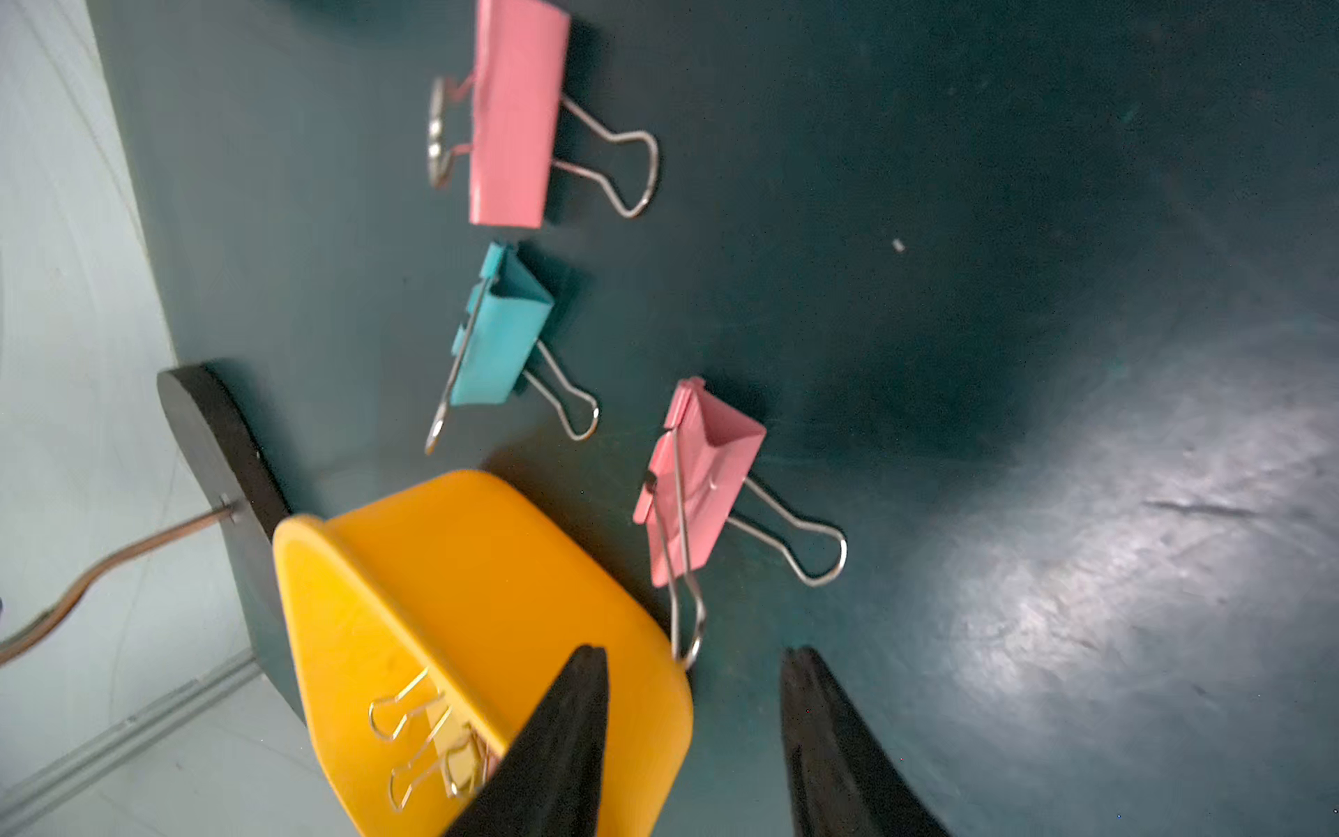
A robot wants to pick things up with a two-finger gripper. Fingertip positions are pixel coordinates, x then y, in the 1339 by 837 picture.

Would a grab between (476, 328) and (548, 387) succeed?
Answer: Yes

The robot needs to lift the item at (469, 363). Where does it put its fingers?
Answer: [[453, 272], [580, 392]]

